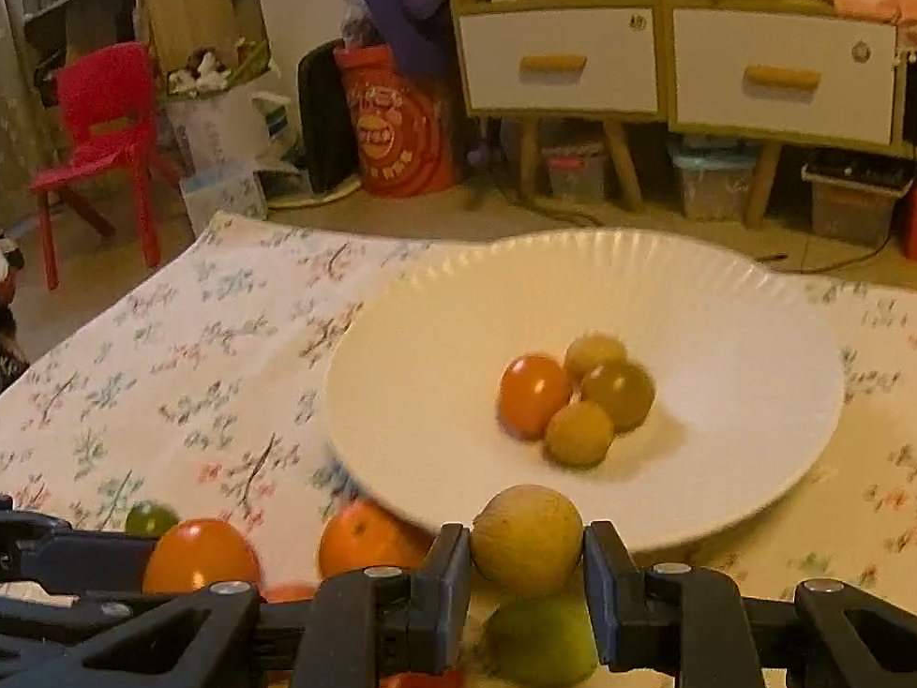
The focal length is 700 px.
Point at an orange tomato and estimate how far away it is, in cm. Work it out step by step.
Position in the image: (533, 386)
Edges: (505, 426), (556, 361)
Apparent size = sqrt((556 - 505)**2 + (426 - 361)**2) = 83 px
Physical size ~ 3.4 cm
Distance = focal length * physical size / apparent size = 700 * 3.4 / 83 = 28.7 cm
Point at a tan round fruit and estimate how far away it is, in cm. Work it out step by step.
Position in the image: (579, 433)
Edges: (564, 465), (595, 404)
Apparent size = sqrt((595 - 564)**2 + (465 - 404)**2) = 68 px
Physical size ~ 2.7 cm
Distance = focal length * physical size / apparent size = 700 * 2.7 / 68 = 27.8 cm
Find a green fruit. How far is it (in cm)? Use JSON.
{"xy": [538, 640], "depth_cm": 19.8}
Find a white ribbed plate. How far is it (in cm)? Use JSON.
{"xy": [746, 369], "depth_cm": 29.0}
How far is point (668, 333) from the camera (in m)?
0.327
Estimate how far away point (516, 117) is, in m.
1.230
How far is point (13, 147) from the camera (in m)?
1.724
